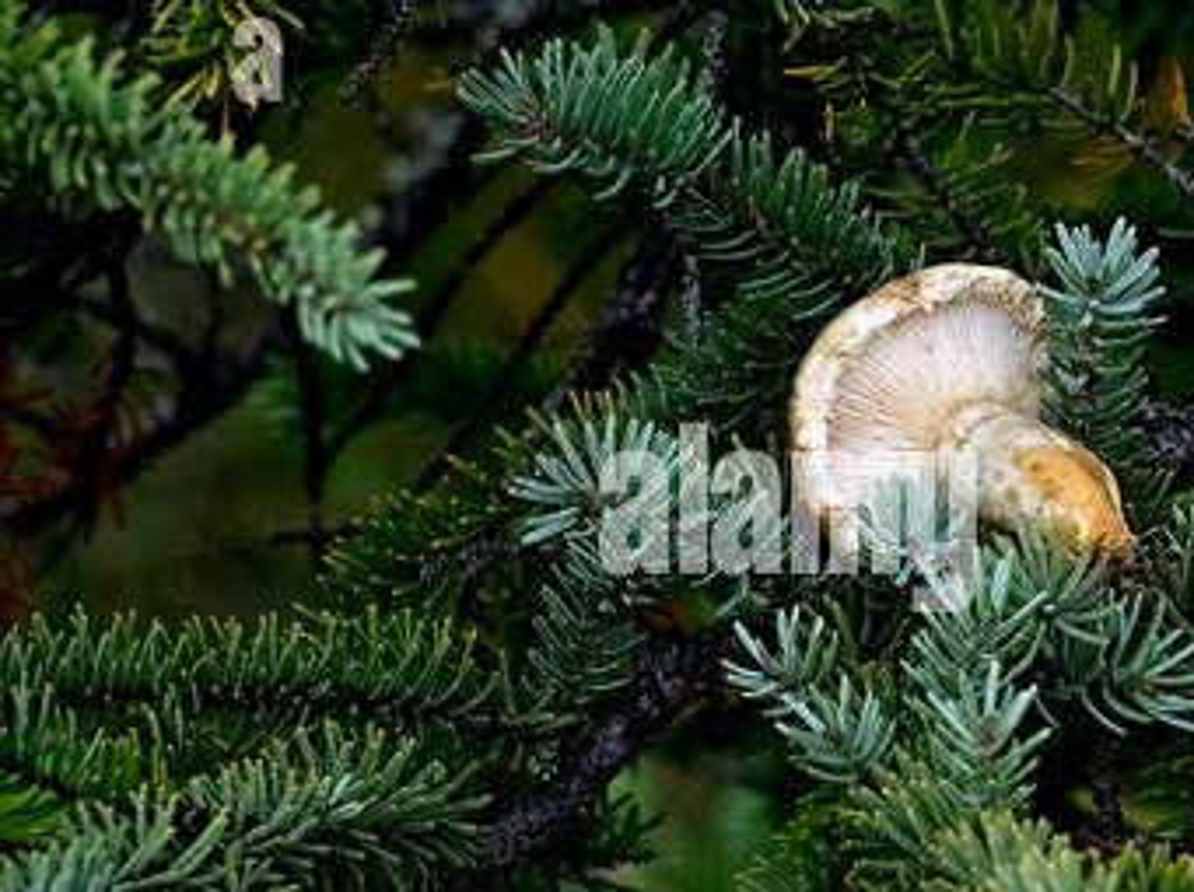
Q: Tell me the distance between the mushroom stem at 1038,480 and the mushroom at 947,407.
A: It comes to 2.0 in.
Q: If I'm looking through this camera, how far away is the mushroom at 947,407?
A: 38.0 in from the camera.
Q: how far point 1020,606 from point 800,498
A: 2.9 in
